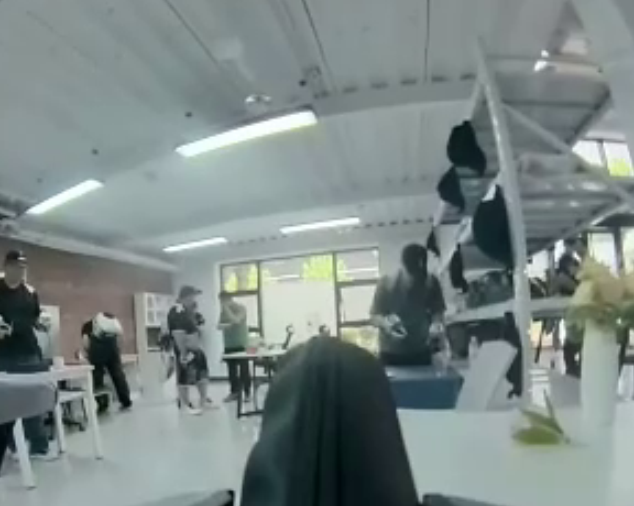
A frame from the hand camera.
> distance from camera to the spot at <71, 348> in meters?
4.49
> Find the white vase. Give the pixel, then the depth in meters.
<599, 359>, 0.48 metres
